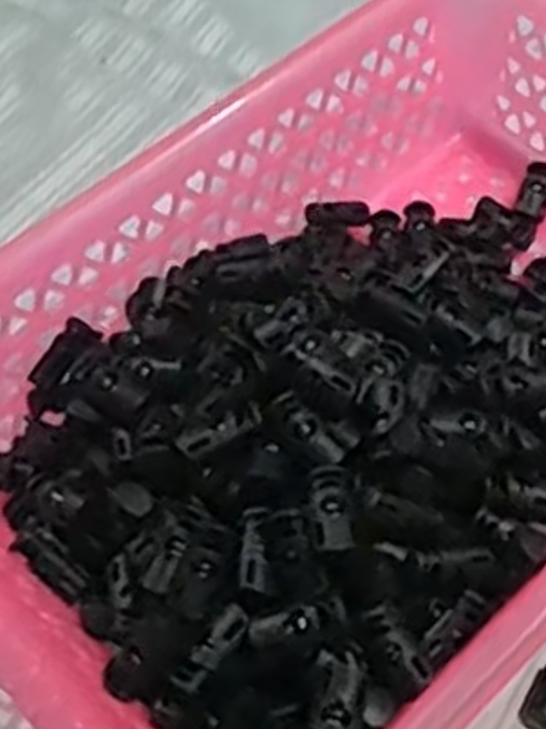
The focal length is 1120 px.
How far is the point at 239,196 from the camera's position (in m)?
0.428

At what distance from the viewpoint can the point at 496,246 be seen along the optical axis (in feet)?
1.447

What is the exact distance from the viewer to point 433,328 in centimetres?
37.4

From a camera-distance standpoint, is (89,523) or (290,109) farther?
(290,109)

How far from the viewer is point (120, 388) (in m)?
0.369

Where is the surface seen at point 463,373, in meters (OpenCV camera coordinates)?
(0.063, 0.003, 0.364)

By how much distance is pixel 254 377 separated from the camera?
350 mm

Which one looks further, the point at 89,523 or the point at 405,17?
the point at 405,17

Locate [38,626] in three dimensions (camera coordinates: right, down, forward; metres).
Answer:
(-0.066, 0.074, 0.337)

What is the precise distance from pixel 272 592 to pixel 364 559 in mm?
27

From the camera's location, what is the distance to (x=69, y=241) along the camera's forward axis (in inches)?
15.51

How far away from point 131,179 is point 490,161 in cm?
16.7

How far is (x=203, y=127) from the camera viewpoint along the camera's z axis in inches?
15.95

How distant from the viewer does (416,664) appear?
0.315m

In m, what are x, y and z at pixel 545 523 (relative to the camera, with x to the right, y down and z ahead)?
(0.084, 0.049, 0.343)

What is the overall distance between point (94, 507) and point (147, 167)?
0.392 ft

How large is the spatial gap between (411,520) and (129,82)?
0.974ft

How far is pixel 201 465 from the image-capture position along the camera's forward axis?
0.343m

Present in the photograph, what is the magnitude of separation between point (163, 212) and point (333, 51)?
0.090 m

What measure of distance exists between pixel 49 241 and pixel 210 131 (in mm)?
70
